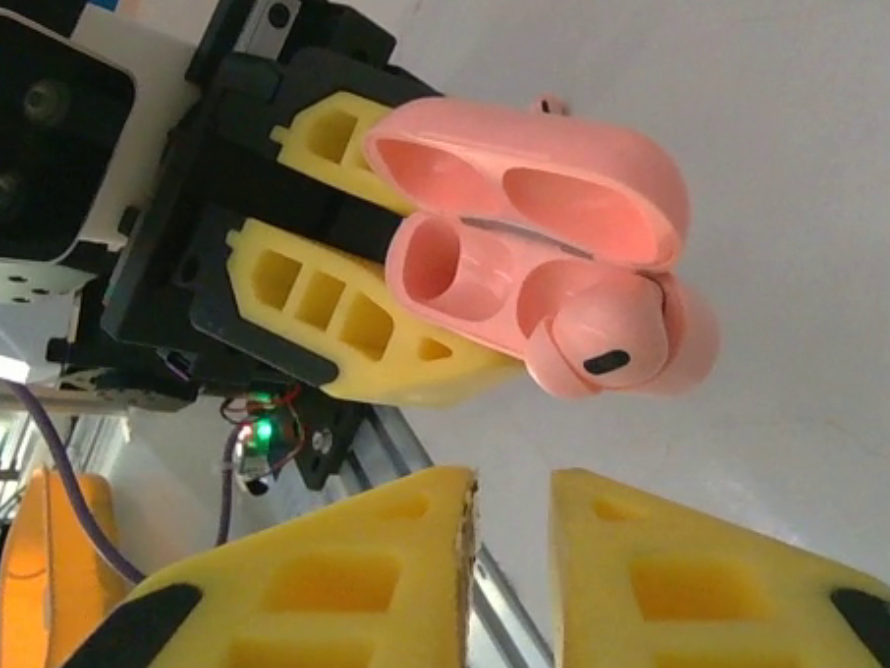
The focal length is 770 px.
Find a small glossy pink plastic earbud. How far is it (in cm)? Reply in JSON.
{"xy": [604, 342], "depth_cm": 11.0}
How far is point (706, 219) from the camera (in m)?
0.291
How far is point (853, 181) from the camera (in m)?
0.249
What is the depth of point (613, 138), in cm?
10.7
